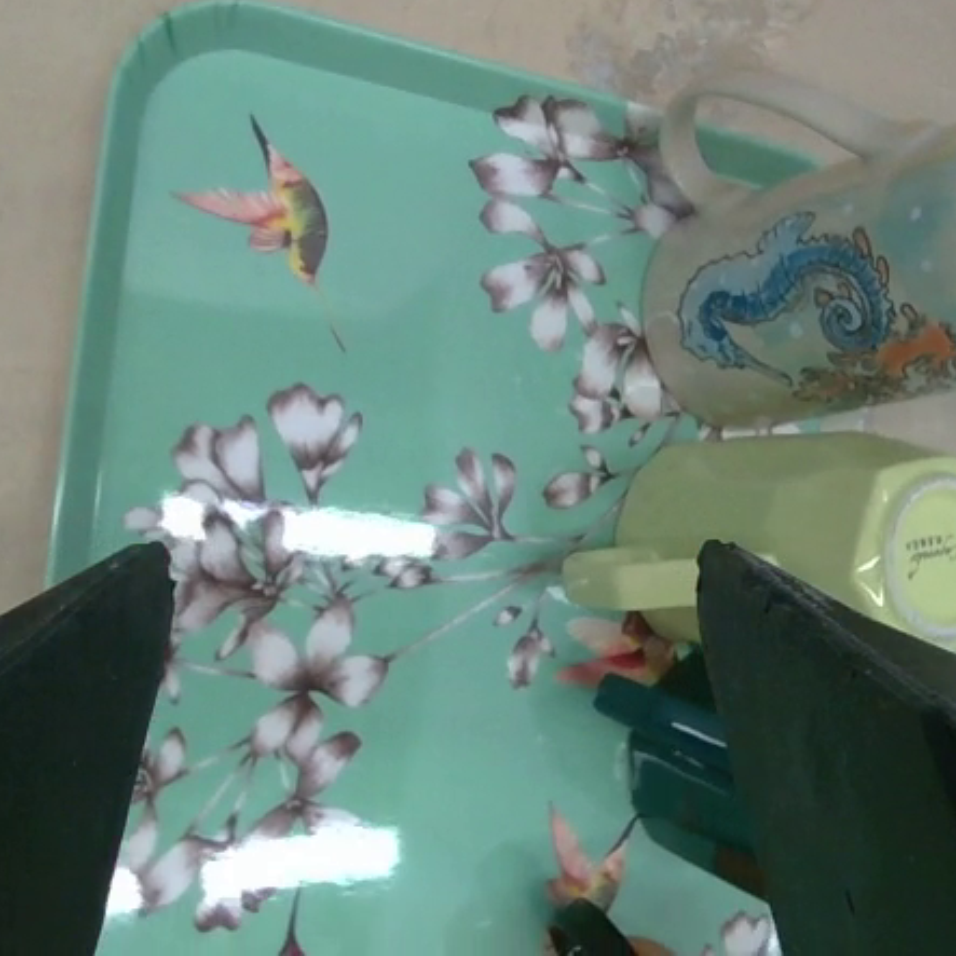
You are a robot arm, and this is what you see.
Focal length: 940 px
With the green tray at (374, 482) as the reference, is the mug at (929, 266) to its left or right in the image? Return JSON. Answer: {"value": "right"}
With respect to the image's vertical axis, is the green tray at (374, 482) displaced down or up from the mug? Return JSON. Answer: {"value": "down"}
